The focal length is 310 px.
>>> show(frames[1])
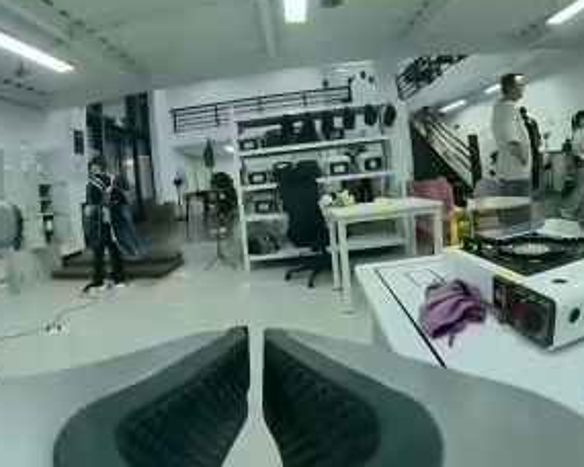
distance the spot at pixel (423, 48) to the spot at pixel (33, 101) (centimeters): 605
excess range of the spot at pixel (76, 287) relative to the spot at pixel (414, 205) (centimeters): 106
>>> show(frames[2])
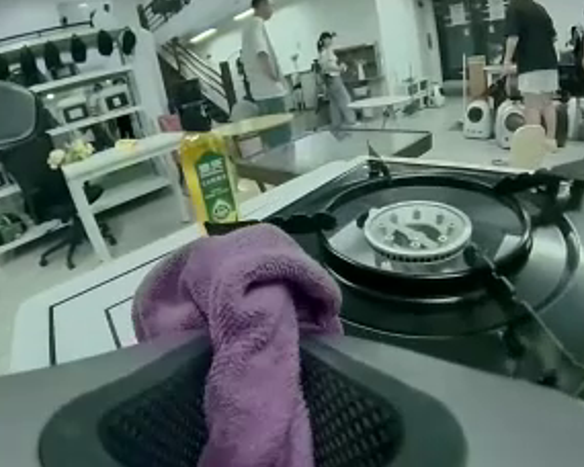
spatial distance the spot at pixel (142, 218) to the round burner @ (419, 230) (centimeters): 292
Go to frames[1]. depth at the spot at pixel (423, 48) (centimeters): 384
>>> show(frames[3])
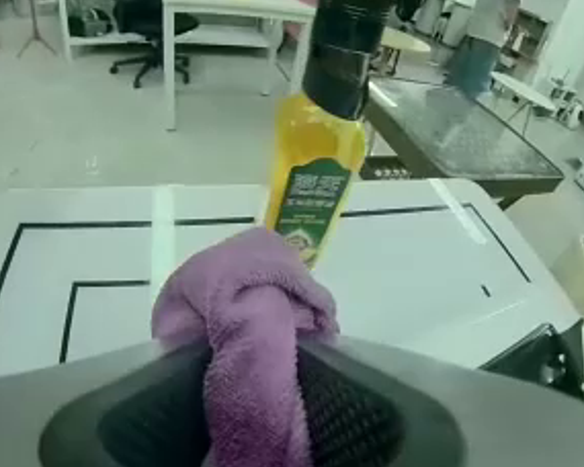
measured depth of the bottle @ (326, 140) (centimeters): 14
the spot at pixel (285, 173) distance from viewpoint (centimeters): 16
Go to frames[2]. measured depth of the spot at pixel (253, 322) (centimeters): 9
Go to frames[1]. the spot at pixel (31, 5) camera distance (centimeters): 164
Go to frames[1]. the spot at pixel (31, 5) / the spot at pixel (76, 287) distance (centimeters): 319
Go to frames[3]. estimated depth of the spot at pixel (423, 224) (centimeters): 34
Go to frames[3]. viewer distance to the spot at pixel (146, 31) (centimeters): 173
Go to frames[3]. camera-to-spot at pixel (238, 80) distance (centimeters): 230
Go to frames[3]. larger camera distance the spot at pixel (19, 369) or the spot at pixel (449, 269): spot at pixel (449, 269)
